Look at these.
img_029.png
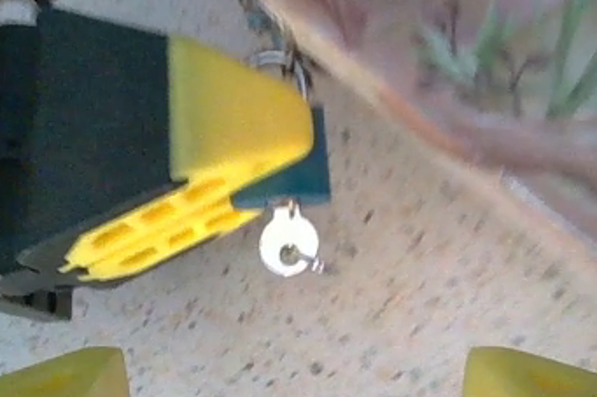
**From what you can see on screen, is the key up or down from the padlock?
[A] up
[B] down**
[B] down

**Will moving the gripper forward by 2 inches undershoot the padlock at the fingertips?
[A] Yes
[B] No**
[A] Yes

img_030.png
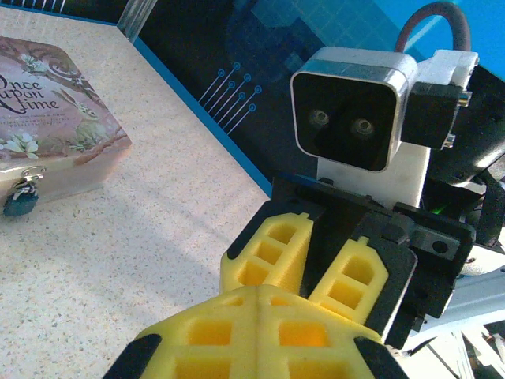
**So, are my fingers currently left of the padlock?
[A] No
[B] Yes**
[A] No

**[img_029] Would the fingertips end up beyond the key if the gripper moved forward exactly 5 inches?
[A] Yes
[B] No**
[A] Yes

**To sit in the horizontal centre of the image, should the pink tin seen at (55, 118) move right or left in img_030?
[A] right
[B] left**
[A] right

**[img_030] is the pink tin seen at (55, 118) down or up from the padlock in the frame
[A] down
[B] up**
[B] up

